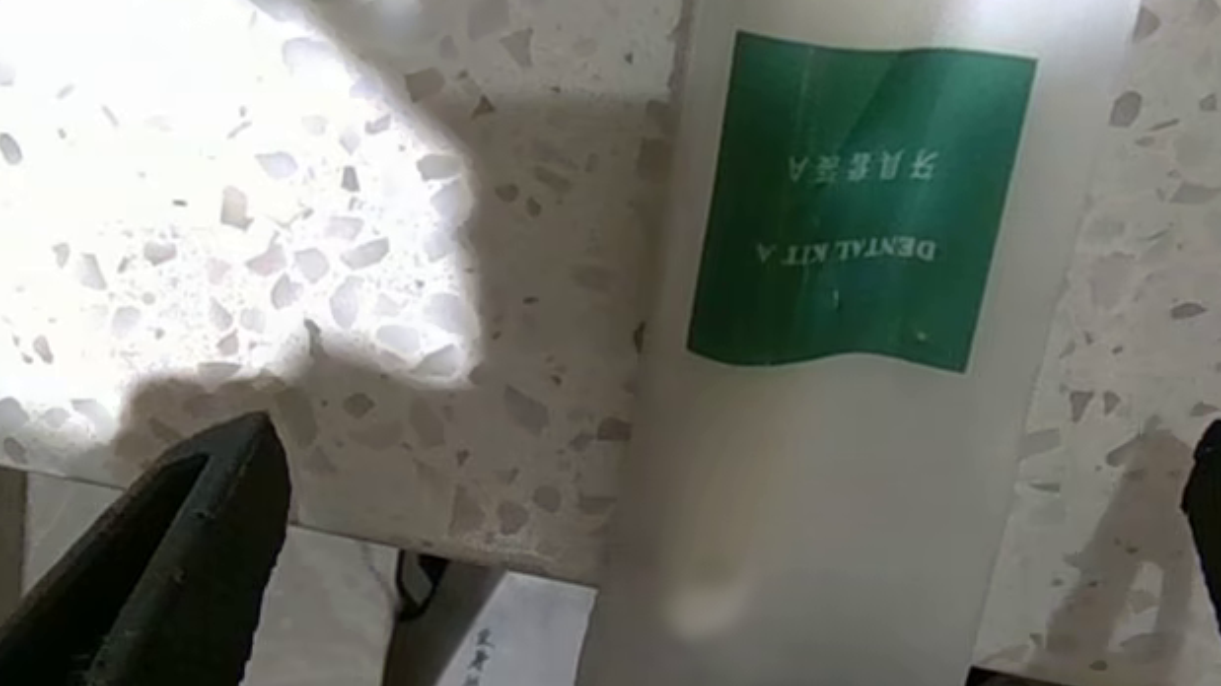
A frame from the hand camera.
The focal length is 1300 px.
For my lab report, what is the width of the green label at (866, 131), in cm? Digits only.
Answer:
2.7
